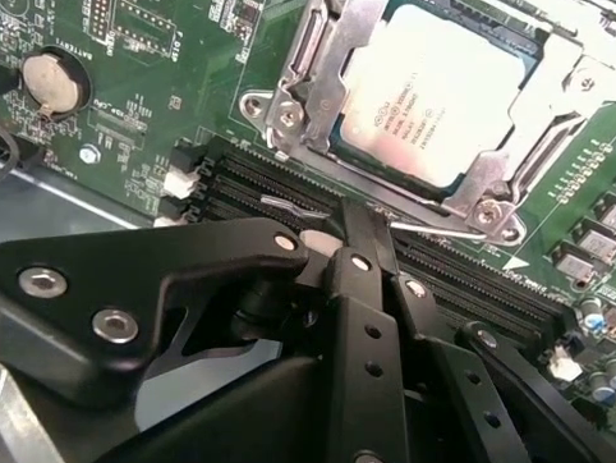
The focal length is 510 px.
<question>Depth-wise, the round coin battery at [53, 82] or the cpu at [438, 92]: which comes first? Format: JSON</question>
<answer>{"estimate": "cpu"}</answer>
